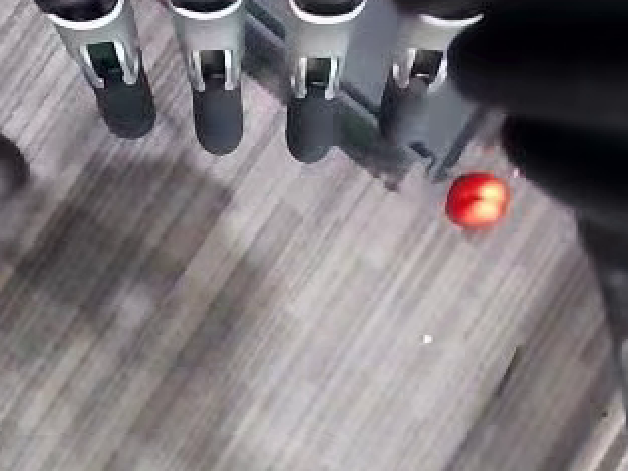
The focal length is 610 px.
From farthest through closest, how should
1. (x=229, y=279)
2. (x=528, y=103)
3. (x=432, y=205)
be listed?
(x=432, y=205) → (x=229, y=279) → (x=528, y=103)

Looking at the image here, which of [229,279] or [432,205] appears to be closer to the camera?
[229,279]

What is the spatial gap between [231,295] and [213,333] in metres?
0.044

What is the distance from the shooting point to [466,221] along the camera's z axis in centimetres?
69.0

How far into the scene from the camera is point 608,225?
0.075 m

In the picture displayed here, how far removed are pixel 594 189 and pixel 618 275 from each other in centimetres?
1.4

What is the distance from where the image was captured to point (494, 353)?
29.42 inches

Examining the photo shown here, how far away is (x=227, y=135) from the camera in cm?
19.1

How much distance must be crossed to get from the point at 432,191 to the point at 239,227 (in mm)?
229

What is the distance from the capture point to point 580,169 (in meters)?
0.074

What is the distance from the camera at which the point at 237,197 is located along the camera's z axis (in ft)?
2.064

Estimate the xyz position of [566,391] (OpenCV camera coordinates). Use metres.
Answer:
(0.327, 0.204, 0.789)

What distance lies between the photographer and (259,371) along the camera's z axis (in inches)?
25.44

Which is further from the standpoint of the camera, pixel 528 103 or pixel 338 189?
pixel 338 189

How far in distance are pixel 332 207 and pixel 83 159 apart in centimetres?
25.7

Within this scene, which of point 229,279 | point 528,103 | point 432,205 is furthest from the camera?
point 432,205

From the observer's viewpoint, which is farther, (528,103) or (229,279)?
(229,279)

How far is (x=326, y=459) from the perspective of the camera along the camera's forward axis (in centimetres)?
67.6

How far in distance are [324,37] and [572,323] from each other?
740 mm

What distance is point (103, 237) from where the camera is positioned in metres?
0.585

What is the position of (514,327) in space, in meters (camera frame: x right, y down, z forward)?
(0.247, 0.115, 0.756)

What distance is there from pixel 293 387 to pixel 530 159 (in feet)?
1.996

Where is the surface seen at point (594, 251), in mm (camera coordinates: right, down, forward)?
(37, 2, 82)
